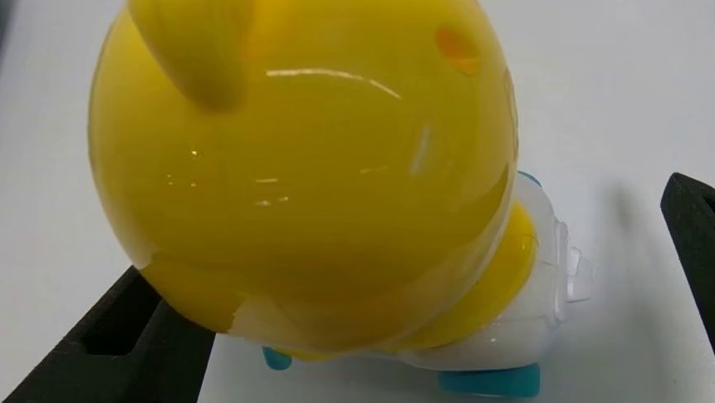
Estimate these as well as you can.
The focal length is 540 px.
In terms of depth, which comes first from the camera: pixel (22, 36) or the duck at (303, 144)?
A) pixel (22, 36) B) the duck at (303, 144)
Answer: B) the duck at (303, 144)
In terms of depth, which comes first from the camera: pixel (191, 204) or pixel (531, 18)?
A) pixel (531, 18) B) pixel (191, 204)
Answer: B) pixel (191, 204)
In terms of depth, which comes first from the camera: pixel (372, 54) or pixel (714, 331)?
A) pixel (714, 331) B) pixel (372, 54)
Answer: B) pixel (372, 54)
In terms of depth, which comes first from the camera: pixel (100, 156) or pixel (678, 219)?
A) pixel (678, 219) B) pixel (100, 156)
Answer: B) pixel (100, 156)
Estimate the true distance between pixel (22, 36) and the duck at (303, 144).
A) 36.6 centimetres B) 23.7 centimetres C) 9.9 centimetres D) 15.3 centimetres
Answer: B) 23.7 centimetres
